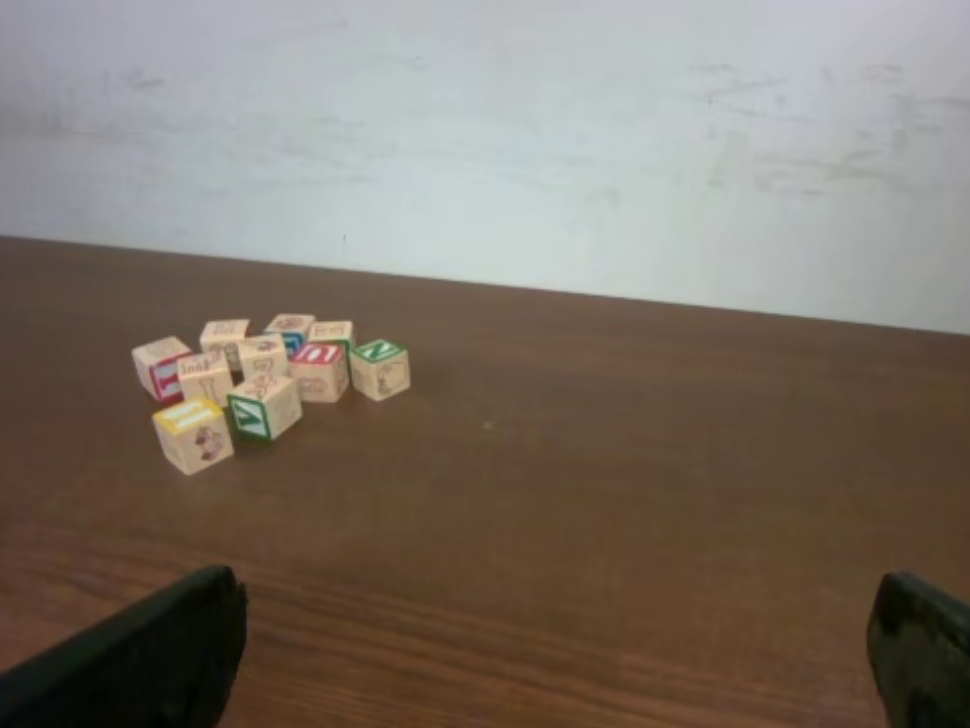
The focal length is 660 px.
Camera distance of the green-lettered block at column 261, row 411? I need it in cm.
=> Its depth is about 41 cm.
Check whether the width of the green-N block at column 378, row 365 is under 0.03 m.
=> Nope.
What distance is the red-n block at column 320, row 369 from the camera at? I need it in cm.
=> It's about 44 cm away.
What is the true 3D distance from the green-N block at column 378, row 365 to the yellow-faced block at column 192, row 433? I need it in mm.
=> approx 122 mm
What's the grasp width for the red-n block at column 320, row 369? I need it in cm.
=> Just about 4 cm.
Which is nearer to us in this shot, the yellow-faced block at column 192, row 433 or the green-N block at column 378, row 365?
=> The yellow-faced block.
